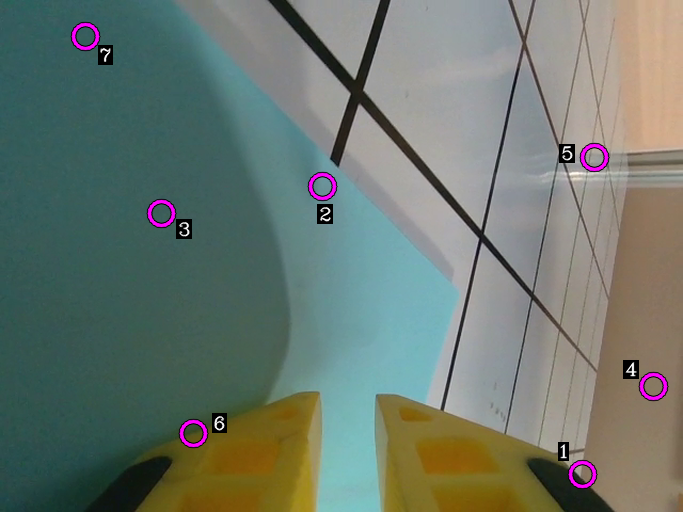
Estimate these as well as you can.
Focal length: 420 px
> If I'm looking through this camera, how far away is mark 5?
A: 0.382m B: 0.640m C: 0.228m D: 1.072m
A
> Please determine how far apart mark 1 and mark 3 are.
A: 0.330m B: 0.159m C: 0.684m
C
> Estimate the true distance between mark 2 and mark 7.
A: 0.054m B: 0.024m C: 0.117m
A
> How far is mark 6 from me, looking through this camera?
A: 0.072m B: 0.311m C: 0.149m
A
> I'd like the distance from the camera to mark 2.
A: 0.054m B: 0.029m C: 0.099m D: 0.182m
C
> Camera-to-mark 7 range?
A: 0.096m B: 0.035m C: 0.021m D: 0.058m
D
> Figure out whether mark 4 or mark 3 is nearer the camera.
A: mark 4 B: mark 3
B
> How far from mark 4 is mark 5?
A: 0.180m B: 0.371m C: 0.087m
B
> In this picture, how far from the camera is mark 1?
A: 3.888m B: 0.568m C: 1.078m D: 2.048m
B
